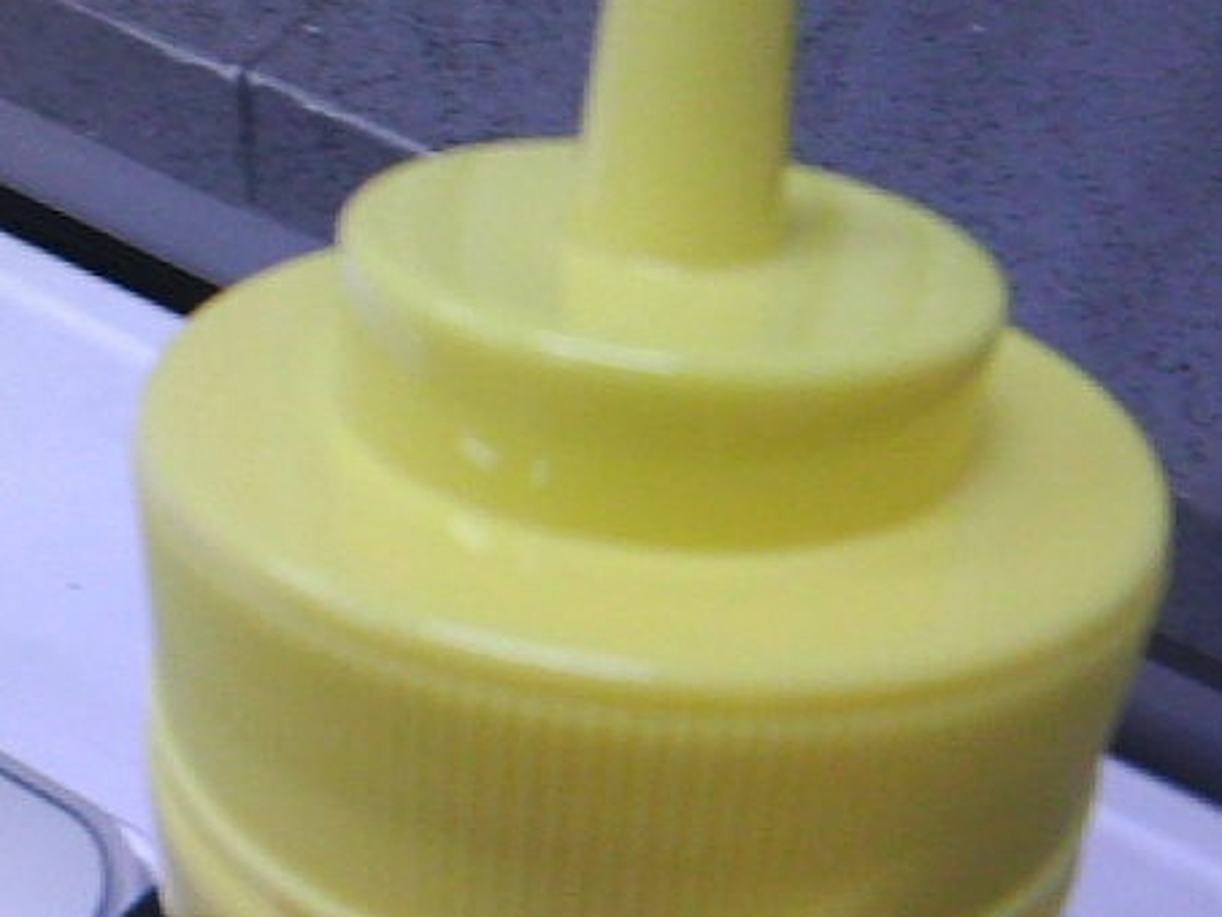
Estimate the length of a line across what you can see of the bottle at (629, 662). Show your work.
Actual size ≈ 6.0 cm
Edge pixels: (155, 783), (1167, 526)
Size in pixels = √((1167 − 155)² + (783 − 526)²) = 1044 px
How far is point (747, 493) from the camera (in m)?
0.07
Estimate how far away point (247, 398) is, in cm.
7.5
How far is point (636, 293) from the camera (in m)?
0.07
